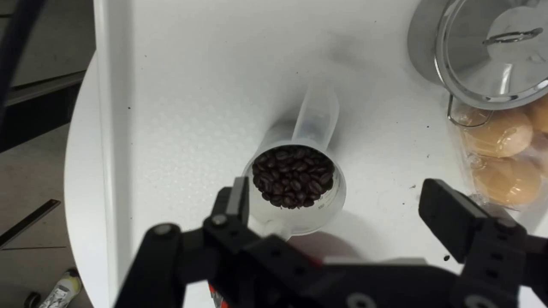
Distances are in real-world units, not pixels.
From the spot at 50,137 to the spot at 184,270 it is one hundred forty-two centimetres.
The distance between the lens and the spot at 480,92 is twenty-two centimetres.
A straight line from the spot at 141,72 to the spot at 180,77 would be four centimetres long.
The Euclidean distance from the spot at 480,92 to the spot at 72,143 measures thirty-nine centimetres.
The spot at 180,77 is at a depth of thirty-one centimetres.
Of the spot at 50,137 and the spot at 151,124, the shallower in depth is the spot at 151,124.
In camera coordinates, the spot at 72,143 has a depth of thirty-five centimetres.
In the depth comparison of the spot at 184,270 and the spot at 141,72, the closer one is the spot at 184,270.
